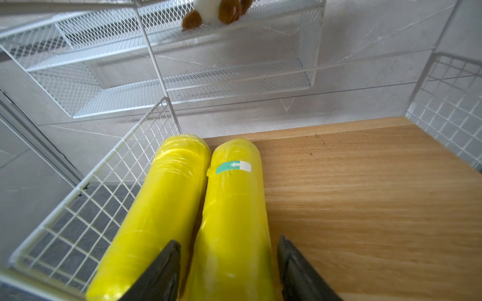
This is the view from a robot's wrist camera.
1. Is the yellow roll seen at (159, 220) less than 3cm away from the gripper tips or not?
no
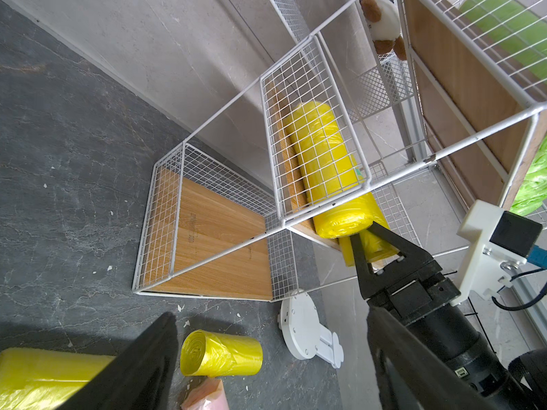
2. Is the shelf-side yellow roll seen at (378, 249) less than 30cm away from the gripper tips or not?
yes
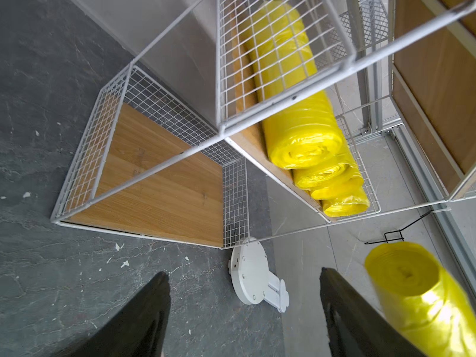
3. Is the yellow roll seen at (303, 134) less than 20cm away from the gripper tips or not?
yes
